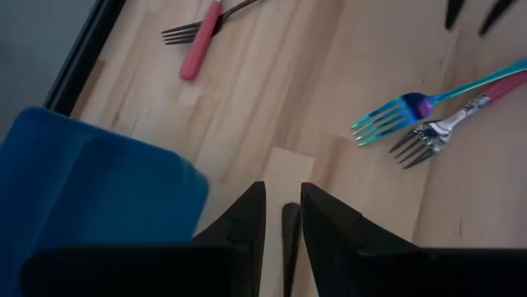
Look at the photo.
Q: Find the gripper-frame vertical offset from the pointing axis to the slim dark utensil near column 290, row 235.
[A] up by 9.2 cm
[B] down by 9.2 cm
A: [B] down by 9.2 cm
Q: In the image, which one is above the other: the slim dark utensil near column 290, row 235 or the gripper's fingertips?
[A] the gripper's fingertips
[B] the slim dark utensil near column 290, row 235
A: [A] the gripper's fingertips
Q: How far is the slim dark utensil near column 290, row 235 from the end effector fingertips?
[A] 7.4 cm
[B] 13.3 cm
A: [B] 13.3 cm
